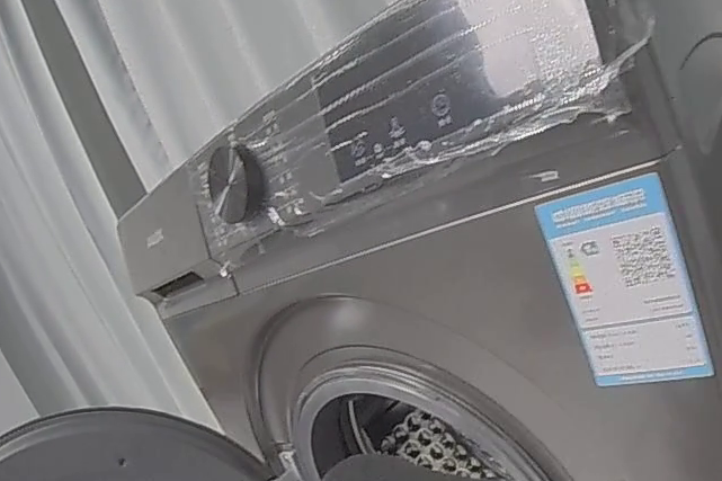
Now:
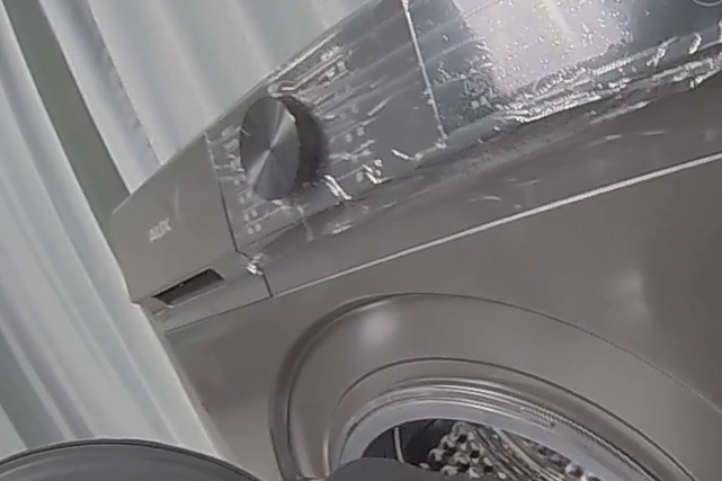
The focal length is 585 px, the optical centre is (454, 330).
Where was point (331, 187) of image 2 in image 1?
[272, 216]
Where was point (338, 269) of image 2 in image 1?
[283, 275]
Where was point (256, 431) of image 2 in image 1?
[235, 402]
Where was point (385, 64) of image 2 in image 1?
[303, 128]
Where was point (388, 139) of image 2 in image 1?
[306, 183]
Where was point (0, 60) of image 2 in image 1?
[21, 60]
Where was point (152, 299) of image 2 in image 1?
[151, 293]
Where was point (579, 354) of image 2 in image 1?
[450, 344]
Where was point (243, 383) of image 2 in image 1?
[223, 362]
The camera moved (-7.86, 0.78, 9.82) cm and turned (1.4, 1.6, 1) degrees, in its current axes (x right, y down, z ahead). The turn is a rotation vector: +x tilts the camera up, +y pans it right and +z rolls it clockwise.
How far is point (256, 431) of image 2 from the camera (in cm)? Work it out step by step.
Match in image 1: (235, 402)
Lens distortion: too large to triangulate
Depth ≈ 52.4 cm
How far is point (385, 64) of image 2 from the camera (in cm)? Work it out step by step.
Match in image 1: (303, 128)
Lens distortion: too large to triangulate
Depth ≈ 27.2 cm
